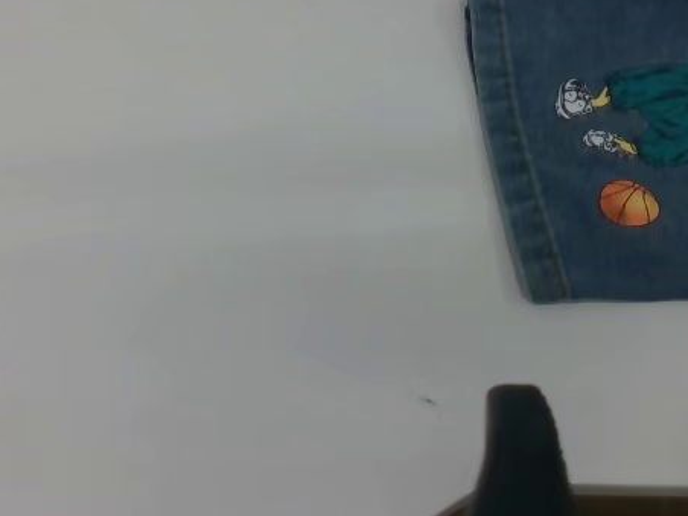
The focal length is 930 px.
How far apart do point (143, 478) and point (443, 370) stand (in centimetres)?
12.5

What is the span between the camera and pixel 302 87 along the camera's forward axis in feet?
1.46

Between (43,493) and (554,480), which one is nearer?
(554,480)

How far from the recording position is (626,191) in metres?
0.40

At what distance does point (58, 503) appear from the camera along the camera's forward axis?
1.230 feet

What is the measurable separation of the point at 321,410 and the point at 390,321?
46 millimetres

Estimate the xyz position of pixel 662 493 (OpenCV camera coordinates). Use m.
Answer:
(0.118, 0.087, 0.343)

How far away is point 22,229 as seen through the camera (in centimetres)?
43.0

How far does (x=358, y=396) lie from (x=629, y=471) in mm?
107

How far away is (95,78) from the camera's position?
0.46m

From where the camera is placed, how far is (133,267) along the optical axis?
1.361ft

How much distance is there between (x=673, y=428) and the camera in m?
0.35

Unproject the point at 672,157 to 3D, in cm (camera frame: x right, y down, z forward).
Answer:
(14.4, -4.4, 40.3)

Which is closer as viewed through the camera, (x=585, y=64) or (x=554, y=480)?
(x=554, y=480)

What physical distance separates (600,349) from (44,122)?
277mm

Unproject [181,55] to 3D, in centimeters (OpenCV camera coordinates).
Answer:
(-7.9, -9.9, 46.1)

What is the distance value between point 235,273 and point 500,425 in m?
0.30

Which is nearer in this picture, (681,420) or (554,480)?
(554,480)

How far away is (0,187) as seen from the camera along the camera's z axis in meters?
0.44

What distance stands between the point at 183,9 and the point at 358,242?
162 millimetres

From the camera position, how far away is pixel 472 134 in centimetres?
41.9
